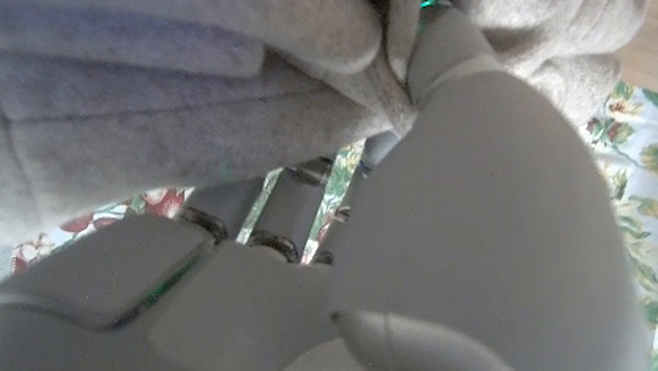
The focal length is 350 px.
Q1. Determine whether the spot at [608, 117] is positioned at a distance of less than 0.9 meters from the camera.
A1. Yes.

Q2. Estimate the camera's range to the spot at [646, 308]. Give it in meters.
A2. It's about 0.390 meters away.

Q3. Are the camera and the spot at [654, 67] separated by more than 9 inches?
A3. Yes.

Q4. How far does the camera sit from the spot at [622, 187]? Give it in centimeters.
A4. It's about 41.5 centimeters away.

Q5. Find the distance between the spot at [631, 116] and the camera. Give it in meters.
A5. I'd estimate 0.404 meters.

